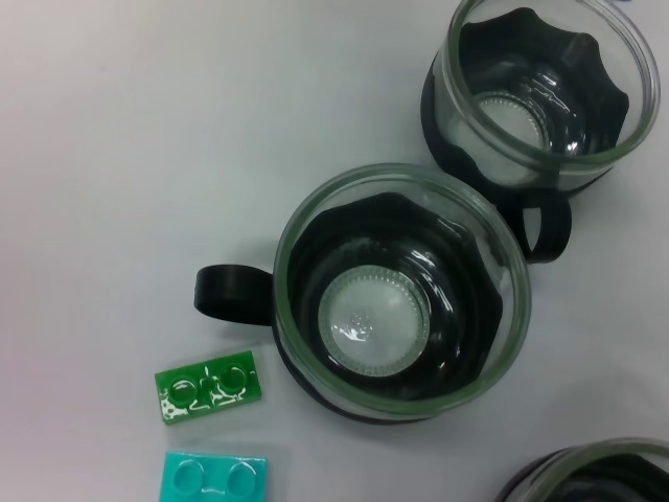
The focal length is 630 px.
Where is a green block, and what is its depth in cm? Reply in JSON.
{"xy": [193, 391], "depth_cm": 20.3}
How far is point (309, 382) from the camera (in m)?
0.19
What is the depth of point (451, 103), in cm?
21.3
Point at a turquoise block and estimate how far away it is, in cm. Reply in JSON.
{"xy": [193, 476], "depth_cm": 19.3}
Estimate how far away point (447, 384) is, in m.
0.20
